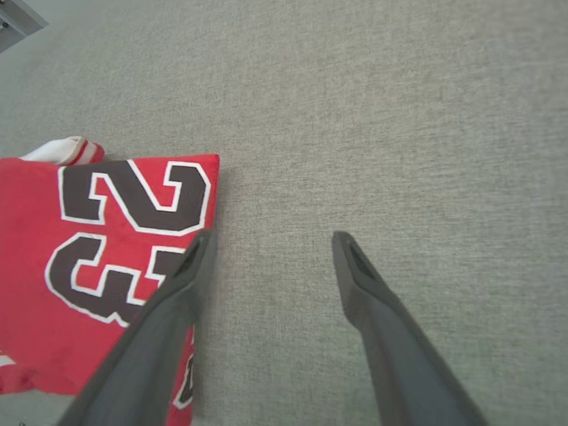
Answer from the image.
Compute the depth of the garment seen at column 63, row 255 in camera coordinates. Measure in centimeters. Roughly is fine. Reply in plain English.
15 cm or so.
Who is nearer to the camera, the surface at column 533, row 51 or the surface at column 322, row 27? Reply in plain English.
The nearer one is the surface at column 533, row 51.
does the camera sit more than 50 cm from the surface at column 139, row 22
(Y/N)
N
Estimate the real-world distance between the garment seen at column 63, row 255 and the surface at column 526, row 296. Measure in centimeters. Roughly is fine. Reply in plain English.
Roughly 22 cm in a straight line.
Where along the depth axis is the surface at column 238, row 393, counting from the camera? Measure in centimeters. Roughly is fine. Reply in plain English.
Somewhere near 14 cm.
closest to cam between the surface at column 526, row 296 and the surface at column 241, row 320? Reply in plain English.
Should be the surface at column 526, row 296.
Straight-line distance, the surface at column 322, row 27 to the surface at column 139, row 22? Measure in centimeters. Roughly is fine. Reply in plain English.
Best guess: 20 cm.
